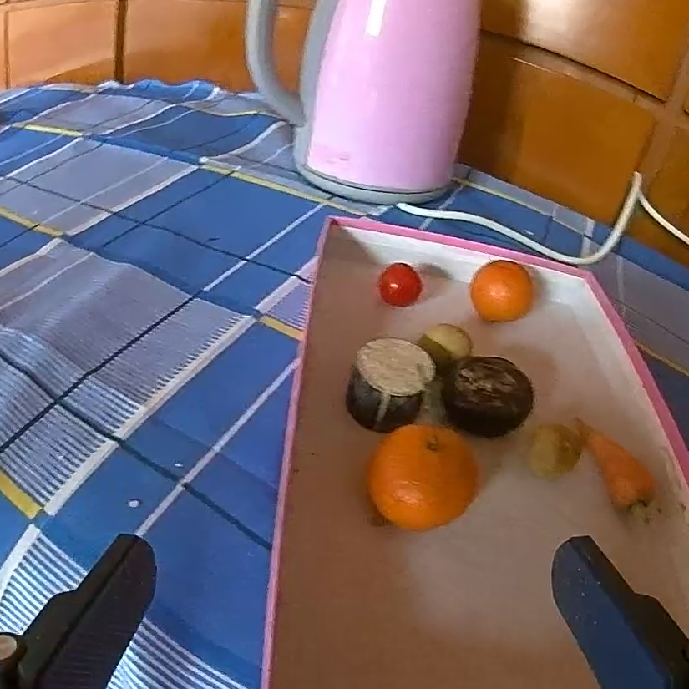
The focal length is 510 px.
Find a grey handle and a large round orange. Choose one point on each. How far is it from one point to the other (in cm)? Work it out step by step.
Grey handle: at (264, 18), depth: about 30.7 cm
Large round orange: at (422, 476), depth: about 17.7 cm
Gap across the image: about 32.2 cm
Depth gap = 30.7 - 17.7 = 13.0 cm
Total distance = sqrt(gap across the image^2 + depth gap^2) = sqrt(32.2^2 + 13.0^2) = 34.7 cm
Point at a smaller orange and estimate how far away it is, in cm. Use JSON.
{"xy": [501, 288], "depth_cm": 28.9}
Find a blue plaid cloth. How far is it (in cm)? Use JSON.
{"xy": [65, 328], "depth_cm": 24.6}
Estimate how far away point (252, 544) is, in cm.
18.1
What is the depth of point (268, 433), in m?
0.219
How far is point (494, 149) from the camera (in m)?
0.515
